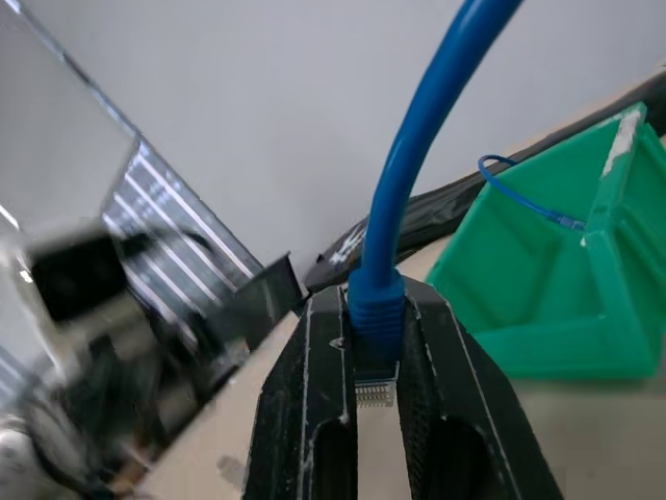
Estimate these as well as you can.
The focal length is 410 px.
(1) How far does the spot at (407, 367) lie from the point of view of this shot?
A) 4 in B) 3 in
Solution: B
(2) How far does the spot at (365, 335) lie from the point of view of this shot?
A) 3 in B) 2 in C) 5 in
Solution: A
(3) How far does the spot at (604, 132) lie from the point of view of this shot?
A) 10 in B) 22 in
Solution: A
